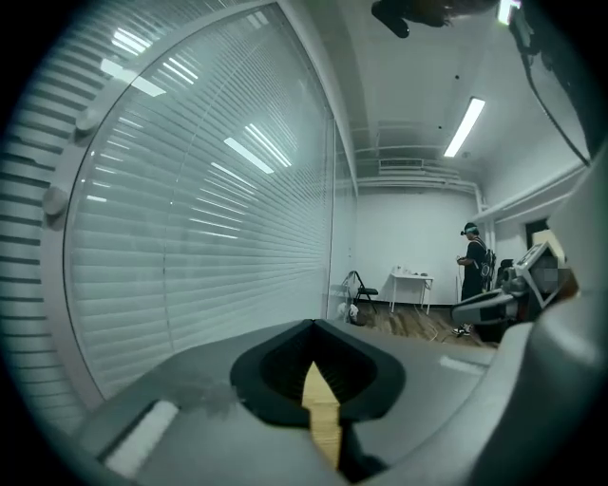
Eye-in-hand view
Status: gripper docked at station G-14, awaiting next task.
how far away is the spot at <346, 266> from the camera in this shot
Answer: Approximately 1.5m.
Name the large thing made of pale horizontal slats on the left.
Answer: It is a set of window blinds behind a glass panel.
the spot at <337, 166> or the white table at <412, 278> nearer to camera
Answer: The spot at <337, 166>.
Compare the depth of the spot at <334, 114> and the folding chair at <361, 287>; which is closer to the camera?
Answer: The spot at <334, 114>.
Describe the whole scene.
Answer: The view is a wide, round-edged one of a white room with a wood-look floor and bright strip lights on the ceiling. A glass partition with blinds fills the left, and a small white table and a dark chair stand near the far wall. A person in dark clothes and headgear stands on the right, while grey gripper parts with a black-rimmed opening fill the bottom.
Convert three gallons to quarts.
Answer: Three gallons is twelve quarts.
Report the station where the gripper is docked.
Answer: The gripper is docked at station G-14.
Say the depth of the spot at <396, 301>.
Answer: Approximately 2.6m.
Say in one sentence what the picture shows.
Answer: A fisheye view from a gripper shows a bright room with blinds behind glass on the left and someone in dark clothes standing towards the back.
